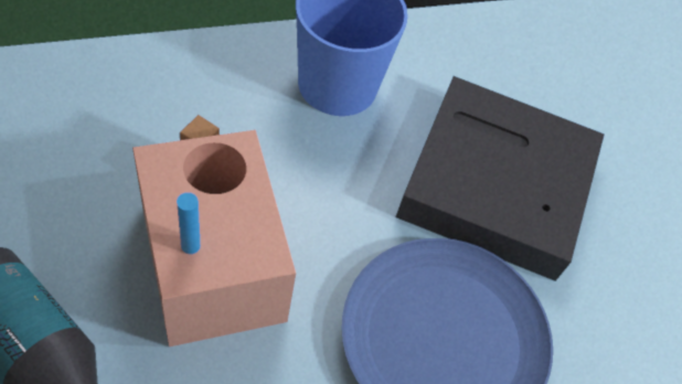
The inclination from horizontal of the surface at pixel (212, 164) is 90 deg.
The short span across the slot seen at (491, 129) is 13 millimeters.
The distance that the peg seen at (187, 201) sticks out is 54 millimeters.
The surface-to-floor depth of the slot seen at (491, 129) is 4 millimeters.
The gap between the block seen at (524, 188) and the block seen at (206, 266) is 106 millimeters.
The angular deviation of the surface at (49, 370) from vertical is 57 deg.
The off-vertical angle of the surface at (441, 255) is 62 deg.
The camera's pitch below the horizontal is 56 deg.
